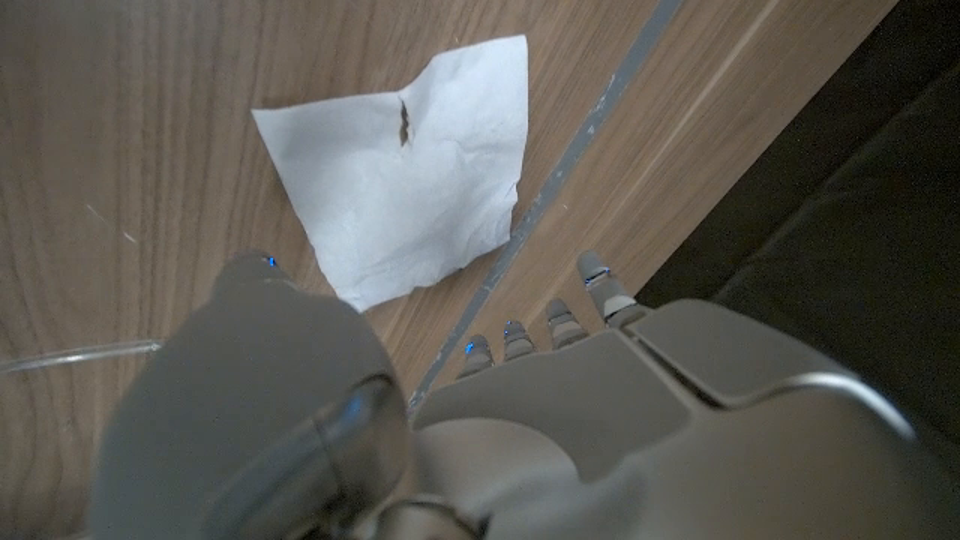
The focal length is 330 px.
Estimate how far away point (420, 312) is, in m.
0.302
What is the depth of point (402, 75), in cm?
17.8
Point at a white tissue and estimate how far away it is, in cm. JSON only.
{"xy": [401, 204], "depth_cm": 22.2}
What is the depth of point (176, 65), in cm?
14.0
